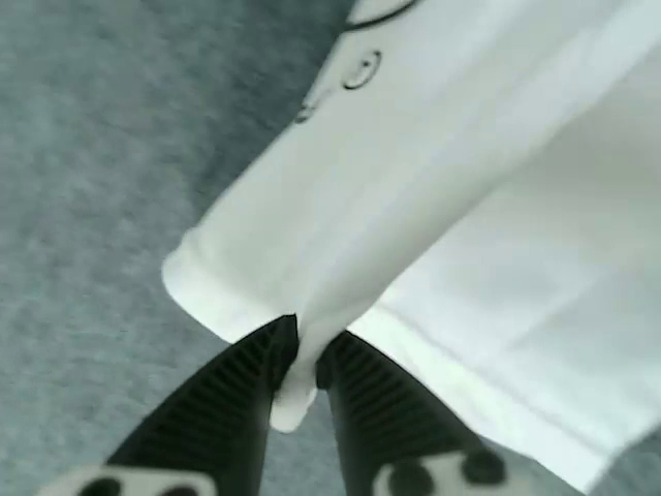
Is the camera more than 8.2 cm away from the surface at x=602, y=395? Yes
Estimate the camera's range to the surface at x=405, y=394. Give it in centimetres. 9.9 cm
Please compute the straight-line distance between the surface at x=130, y=193 and the surface at x=306, y=463. Give it in centimetres. 14.8 cm
Compute the depth of the surface at x=108, y=117 in camera coordinates. Give it in centimetres. 20.2 cm
Check which of the surface at x=306, y=463 and the surface at x=285, y=95 is farther from the camera. The surface at x=306, y=463
how far the surface at x=108, y=117 from the surface at x=602, y=395
Give it in centimetres. 22.9 cm
Please tell me the depth of the surface at x=130, y=193 as seen from the camera. Give it in centimetres. 20.8 cm
